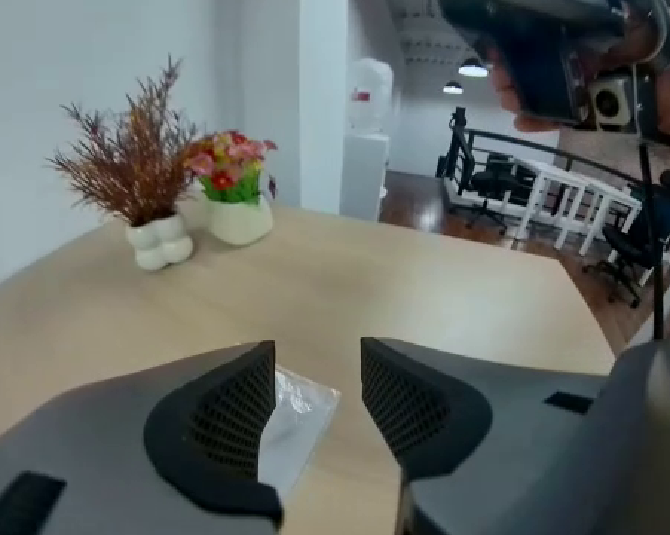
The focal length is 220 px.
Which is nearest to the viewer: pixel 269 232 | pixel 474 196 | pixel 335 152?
pixel 269 232

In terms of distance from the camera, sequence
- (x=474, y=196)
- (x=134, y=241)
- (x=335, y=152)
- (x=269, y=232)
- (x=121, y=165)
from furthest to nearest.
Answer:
1. (x=474, y=196)
2. (x=335, y=152)
3. (x=269, y=232)
4. (x=134, y=241)
5. (x=121, y=165)

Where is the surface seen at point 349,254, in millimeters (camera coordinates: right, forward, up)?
(25, 372, 21)

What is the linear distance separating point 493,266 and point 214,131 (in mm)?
903

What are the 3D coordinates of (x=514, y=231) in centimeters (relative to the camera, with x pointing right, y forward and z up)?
(208.8, 223.9, 34.5)

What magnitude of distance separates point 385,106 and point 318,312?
1456 millimetres

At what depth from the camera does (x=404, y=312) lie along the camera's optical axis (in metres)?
0.281

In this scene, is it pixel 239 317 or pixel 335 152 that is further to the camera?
pixel 335 152

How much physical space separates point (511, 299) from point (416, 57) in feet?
16.695

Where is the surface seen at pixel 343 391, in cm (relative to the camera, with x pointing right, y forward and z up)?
(0.9, 20.0, -11.4)

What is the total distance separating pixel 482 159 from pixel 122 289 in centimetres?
353.1

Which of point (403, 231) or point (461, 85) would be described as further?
point (461, 85)

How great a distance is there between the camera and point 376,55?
206.3cm

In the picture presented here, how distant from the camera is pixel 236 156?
0.867ft

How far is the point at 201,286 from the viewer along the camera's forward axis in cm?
28.9

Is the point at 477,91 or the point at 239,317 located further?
the point at 477,91

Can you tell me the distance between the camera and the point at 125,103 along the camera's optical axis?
1.107ft

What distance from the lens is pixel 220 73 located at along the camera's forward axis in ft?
1.811

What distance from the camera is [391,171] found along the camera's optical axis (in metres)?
3.831

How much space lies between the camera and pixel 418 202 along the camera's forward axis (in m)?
2.708

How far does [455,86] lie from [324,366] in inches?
194.94

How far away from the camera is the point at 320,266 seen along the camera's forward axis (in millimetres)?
342

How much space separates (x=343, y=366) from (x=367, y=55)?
2.951m
